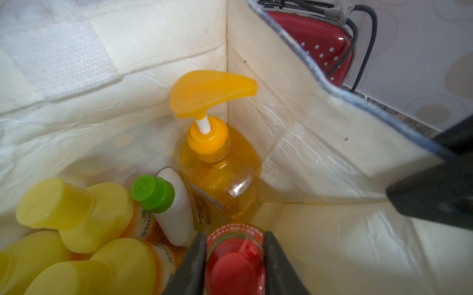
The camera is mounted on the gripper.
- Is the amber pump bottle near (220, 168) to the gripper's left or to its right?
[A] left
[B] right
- A
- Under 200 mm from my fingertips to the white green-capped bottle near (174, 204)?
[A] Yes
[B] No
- A
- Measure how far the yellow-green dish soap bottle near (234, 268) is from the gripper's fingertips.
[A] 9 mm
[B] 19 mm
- B
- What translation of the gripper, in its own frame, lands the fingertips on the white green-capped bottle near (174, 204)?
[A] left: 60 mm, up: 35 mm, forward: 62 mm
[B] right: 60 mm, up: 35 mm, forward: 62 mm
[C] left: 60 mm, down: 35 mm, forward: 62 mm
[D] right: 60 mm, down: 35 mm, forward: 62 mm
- C
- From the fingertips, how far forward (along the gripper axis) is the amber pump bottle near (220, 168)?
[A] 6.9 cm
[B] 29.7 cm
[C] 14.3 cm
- A
